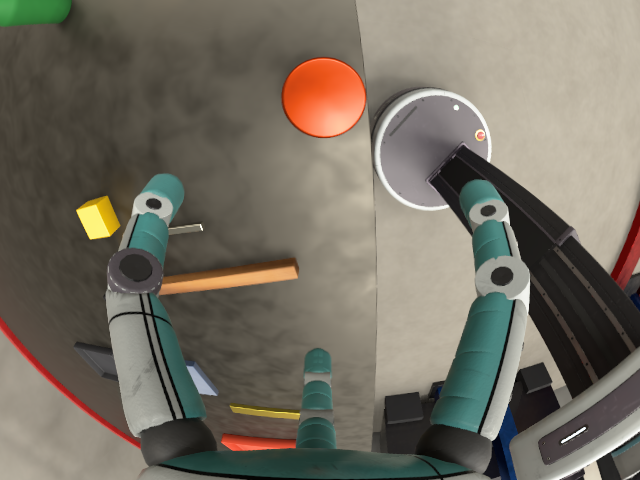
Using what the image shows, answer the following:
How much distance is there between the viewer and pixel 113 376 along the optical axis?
0.740 metres

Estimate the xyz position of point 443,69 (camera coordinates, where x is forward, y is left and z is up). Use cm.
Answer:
(102.2, -55.4, 76.5)

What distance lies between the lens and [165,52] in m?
0.262

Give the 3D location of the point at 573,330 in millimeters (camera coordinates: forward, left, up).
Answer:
(345, -458, -164)

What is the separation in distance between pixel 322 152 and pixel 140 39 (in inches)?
11.60

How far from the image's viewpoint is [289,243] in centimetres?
41.2

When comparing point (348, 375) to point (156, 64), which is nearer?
point (156, 64)

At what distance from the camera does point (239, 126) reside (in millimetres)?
320

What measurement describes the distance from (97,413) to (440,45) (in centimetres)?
289.5

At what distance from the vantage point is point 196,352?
59.2 cm

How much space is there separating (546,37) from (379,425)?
162.30 inches

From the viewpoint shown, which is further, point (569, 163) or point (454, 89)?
point (569, 163)

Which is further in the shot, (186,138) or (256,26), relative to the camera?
(186,138)

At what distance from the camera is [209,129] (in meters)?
0.322

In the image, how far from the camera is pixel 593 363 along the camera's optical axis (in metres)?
0.278

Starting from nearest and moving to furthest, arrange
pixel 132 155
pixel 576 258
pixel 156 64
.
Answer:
pixel 156 64 < pixel 132 155 < pixel 576 258

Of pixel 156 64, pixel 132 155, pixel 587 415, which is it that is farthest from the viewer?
pixel 132 155

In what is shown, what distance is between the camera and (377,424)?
3.046m

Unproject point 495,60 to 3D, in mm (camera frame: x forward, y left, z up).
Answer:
(959, -827, 845)

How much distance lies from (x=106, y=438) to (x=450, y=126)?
4.045 meters

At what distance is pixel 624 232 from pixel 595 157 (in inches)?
39.32

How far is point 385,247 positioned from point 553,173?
114.4 centimetres

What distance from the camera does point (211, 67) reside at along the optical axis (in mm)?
278
